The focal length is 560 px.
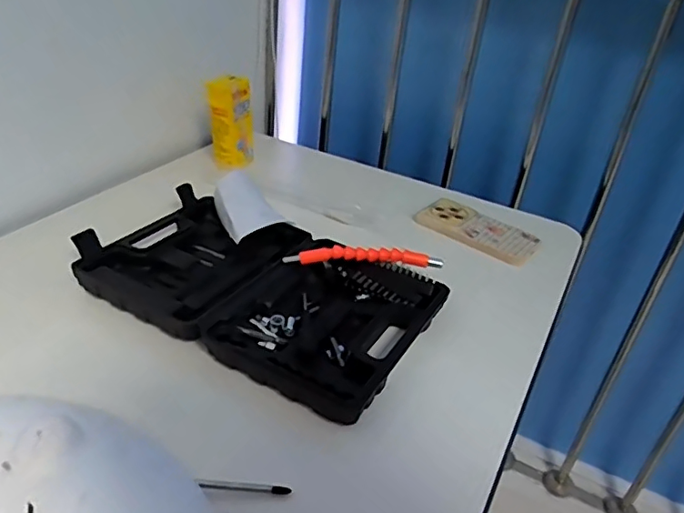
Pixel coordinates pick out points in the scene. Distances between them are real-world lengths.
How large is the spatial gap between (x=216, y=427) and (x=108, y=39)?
884 millimetres

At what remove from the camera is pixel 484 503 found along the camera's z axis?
416 mm

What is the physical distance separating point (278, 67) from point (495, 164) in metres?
0.473

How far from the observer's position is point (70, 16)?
3.406 ft

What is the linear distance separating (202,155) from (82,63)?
0.426 metres

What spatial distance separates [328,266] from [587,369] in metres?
0.886

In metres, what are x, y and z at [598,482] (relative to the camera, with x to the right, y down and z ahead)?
(0.554, 0.489, 1.208)

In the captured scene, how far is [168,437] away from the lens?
0.458 m

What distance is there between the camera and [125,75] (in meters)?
1.101

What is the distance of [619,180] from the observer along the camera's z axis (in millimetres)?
1016

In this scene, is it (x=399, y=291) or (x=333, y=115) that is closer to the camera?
(x=399, y=291)

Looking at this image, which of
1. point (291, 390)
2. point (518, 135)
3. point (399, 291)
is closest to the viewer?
point (291, 390)

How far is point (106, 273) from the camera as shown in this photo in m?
0.566

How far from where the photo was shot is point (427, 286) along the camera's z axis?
593mm

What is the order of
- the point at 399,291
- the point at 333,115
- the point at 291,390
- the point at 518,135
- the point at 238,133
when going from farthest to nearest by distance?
the point at 333,115
the point at 518,135
the point at 238,133
the point at 399,291
the point at 291,390

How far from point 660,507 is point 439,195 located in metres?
0.855

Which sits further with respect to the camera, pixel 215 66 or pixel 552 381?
pixel 552 381

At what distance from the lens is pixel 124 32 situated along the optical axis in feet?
3.459

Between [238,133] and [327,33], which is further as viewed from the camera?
[327,33]

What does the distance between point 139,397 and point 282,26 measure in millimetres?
818

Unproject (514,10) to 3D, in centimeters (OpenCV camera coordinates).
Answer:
(26.3, -37.6, 85.3)

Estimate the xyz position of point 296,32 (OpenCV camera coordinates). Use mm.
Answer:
(-87, -433, 1079)

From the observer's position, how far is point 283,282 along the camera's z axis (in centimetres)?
58.5
